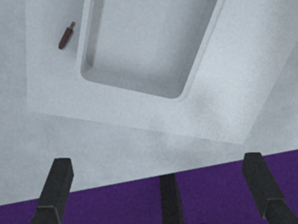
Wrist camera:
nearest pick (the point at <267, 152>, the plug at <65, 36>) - The plug at <65, 36>.
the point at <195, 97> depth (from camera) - 0.524 m.
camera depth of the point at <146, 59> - 0.475 m.
